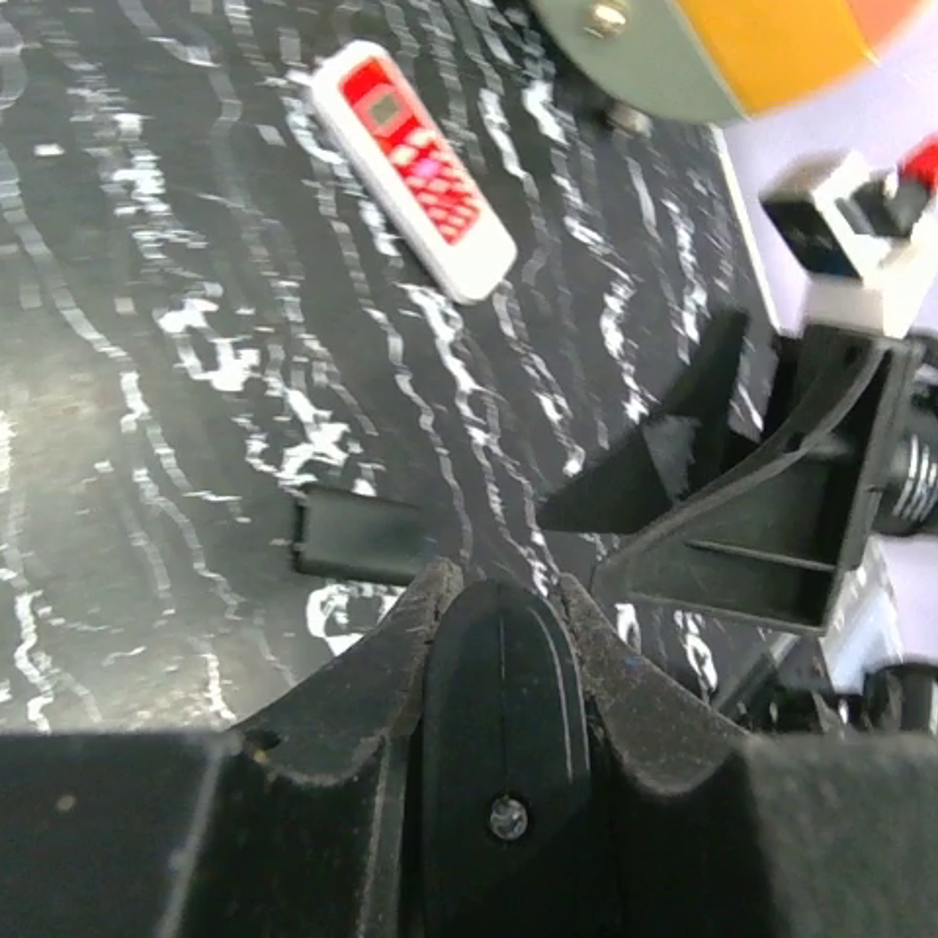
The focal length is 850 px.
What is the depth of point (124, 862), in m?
0.031
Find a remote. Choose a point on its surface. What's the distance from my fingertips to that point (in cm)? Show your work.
Where the fingertips would meet: at (502, 578), depth ≈ 14.9 cm
Remote: at (378, 122), depth ≈ 41.2 cm
Ahead = object depth - fingertip depth = 41.2 - 14.9 = 26.3 cm
Right of the fingertips ≈ -6.5 cm
Down from the fingertips ≈ -19.1 cm
Straight-line distance = sqrt(ahead^2 + right^2 + down^2) = sqrt(26.3^2 + (-6.5)^2 + (-19.1)^2) = 33.1 cm
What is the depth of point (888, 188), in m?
0.285
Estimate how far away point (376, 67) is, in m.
0.417
